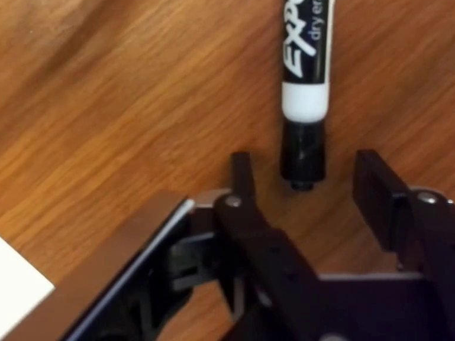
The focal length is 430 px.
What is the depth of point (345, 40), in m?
0.17
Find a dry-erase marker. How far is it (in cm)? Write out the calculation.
Location: (307, 5)
Edge pixels: (282, 51), (331, 54)
Size in the image = √((331 - 282)² + (54 - 51)²) = 49 px
Actual size ≈ 1.8 cm
Depth = focal length · actual size / size in the image = 430 · 1.8 / 49 = 15.8 cm
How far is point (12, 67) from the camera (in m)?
0.17
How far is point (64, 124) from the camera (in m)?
0.18
